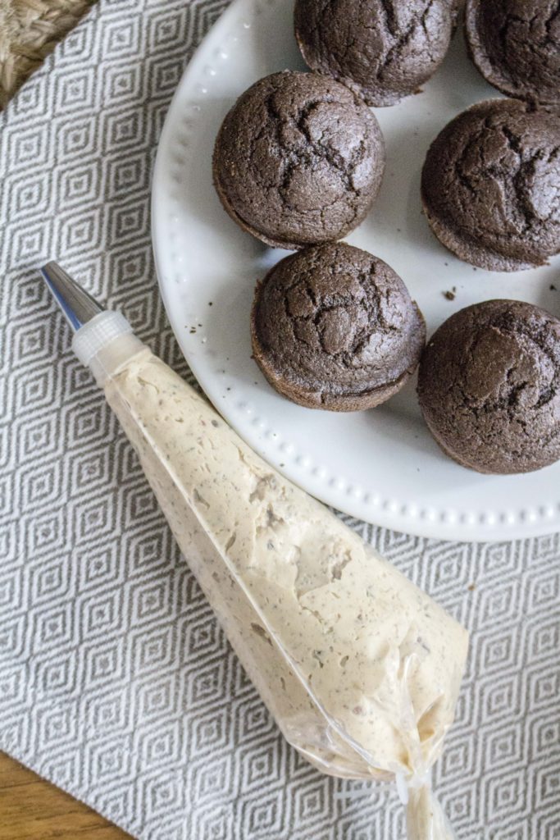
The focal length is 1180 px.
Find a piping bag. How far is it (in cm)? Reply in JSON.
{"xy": [284, 582], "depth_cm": 43.2}
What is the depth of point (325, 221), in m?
0.43
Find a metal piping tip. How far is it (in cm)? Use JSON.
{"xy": [70, 295], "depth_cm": 44.9}
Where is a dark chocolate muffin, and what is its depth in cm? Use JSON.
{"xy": [299, 160], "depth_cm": 42.4}
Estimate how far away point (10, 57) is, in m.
0.47
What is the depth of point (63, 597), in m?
0.47
